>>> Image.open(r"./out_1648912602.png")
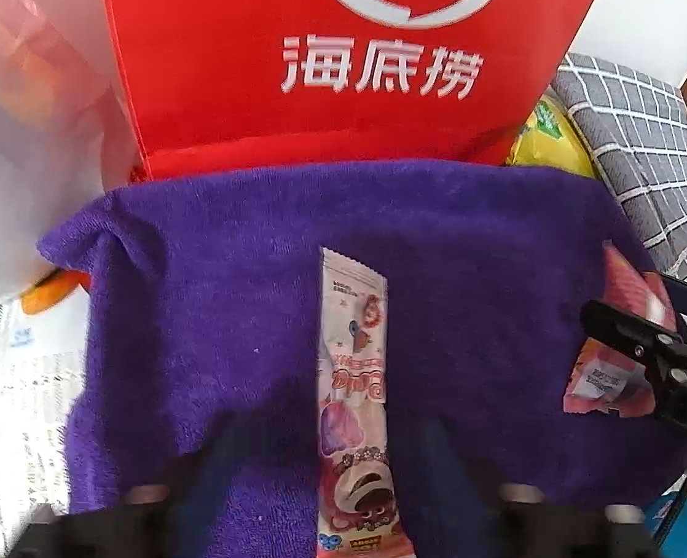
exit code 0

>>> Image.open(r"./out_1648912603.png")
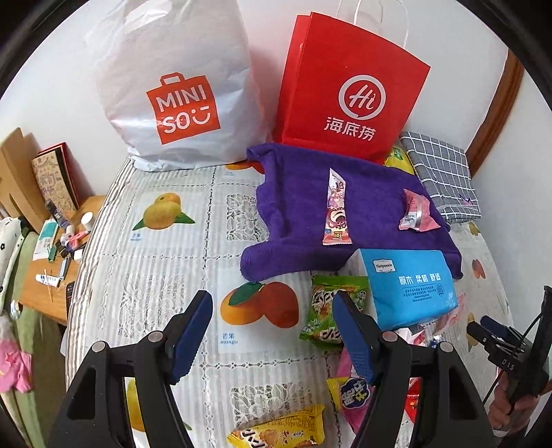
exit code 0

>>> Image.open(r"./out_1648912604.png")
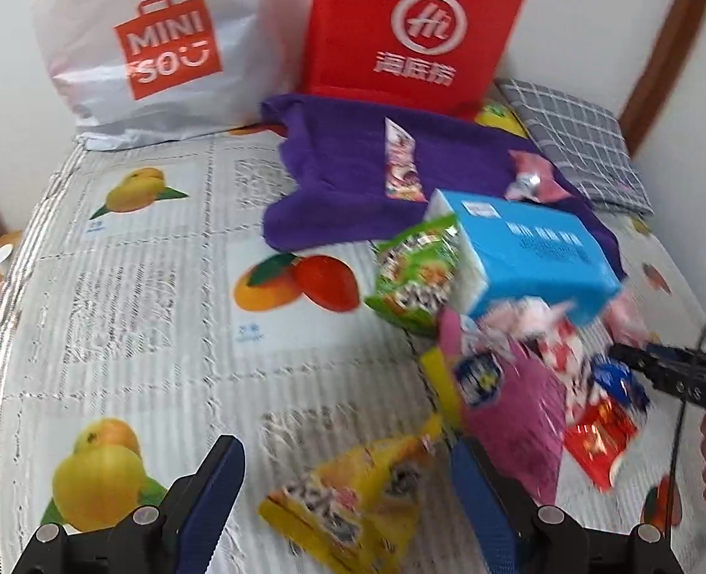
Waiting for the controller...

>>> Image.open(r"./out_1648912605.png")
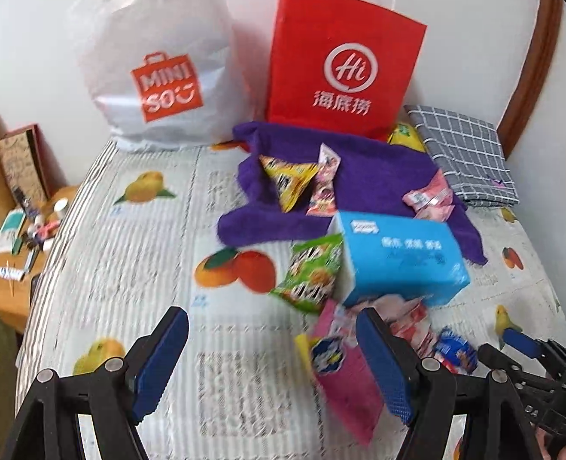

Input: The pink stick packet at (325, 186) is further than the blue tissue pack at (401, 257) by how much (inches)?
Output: 3.9 in.
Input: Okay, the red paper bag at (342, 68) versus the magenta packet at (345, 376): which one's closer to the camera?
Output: The magenta packet.
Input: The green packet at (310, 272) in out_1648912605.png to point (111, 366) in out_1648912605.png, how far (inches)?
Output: 7.0 in.
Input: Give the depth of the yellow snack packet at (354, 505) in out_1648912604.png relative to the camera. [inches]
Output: 4.7 in.
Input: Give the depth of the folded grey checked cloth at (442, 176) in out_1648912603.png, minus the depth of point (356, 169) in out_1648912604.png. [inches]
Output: 2.1 in.
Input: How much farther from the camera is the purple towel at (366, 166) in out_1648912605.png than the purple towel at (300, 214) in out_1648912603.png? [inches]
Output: 5.3 in.
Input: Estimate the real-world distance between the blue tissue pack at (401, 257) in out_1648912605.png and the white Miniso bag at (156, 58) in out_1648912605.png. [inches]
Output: 14.5 in.
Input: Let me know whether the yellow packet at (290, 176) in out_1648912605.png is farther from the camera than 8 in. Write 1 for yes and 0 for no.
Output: 1
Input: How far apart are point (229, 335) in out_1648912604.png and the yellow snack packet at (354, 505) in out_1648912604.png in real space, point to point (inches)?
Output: 4.8 in.
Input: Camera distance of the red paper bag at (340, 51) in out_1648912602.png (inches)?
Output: 5.4 in.
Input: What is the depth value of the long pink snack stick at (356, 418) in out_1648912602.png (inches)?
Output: 4.9 in.
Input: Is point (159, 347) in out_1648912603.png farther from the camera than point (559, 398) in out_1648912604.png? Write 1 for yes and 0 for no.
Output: 0
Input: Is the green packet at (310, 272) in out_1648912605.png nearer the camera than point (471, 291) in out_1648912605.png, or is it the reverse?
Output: The green packet at (310, 272) in out_1648912605.png.
